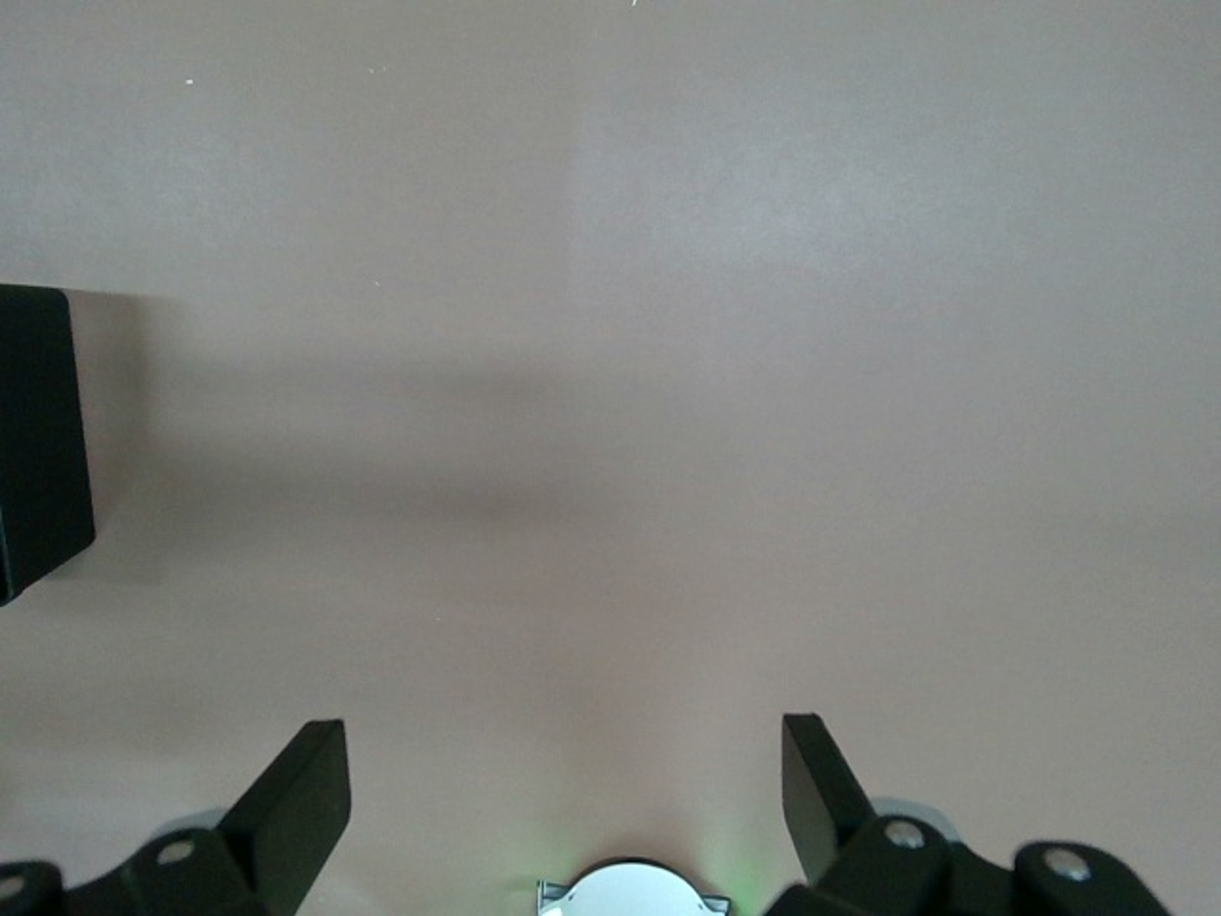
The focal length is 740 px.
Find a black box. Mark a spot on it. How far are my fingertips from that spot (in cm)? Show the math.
Where the fingertips would meet: at (566, 730), depth ≈ 16.4 cm
Black box: at (44, 468), depth ≈ 56.8 cm
Forward = object depth − fingertip depth = 56.8 − 16.4 = 40.4 cm
Right of the fingertips ≈ -43.2 cm
Down from the fingertips ≈ -5.4 cm
Distance = √(forward² + right² + down²) = √(40.4² + (-43.2)² + (-5.4)²) = 59.4 cm
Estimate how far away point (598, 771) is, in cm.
68.5
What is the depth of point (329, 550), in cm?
64.1
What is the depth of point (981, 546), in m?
0.618
